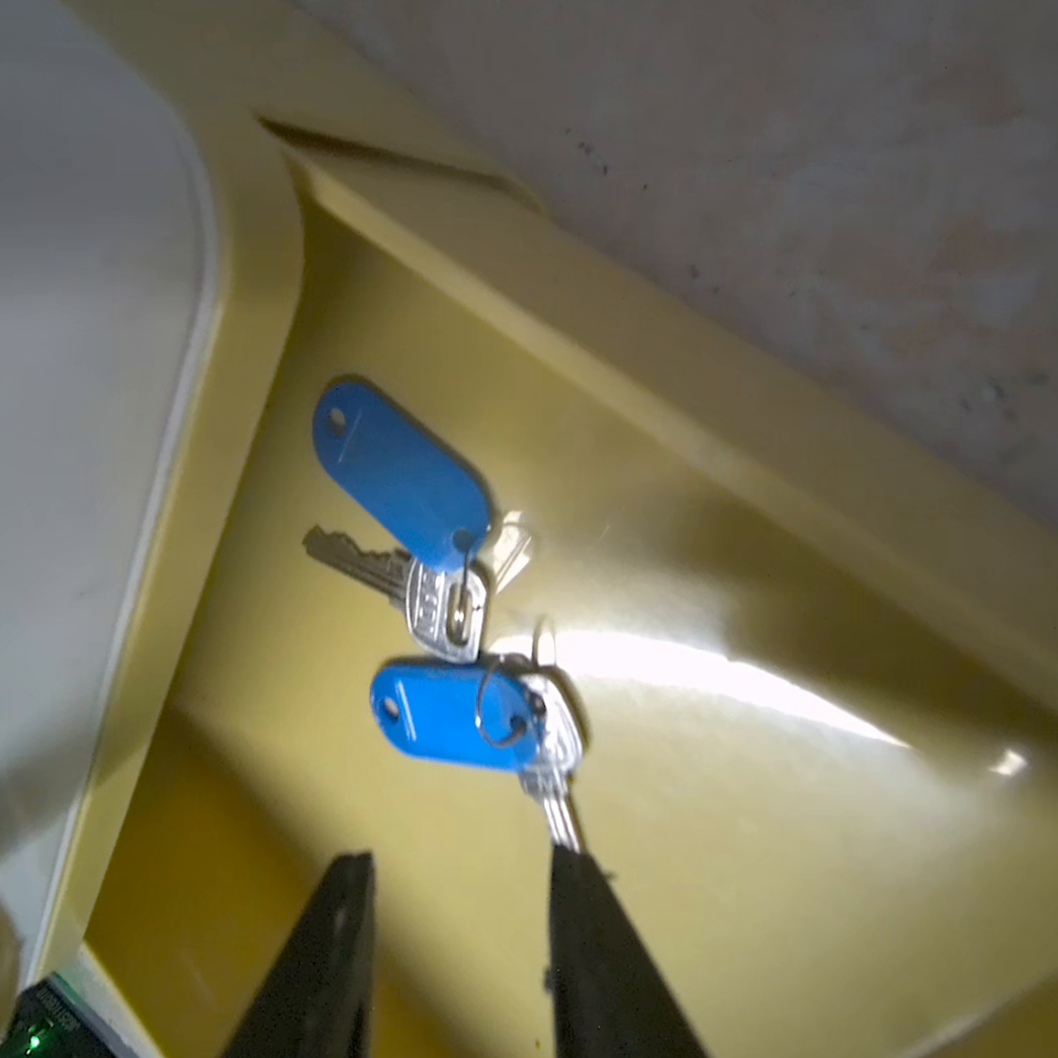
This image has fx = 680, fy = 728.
* **length (the blue-tagged key at [381, 454]):** 4.9 centimeters
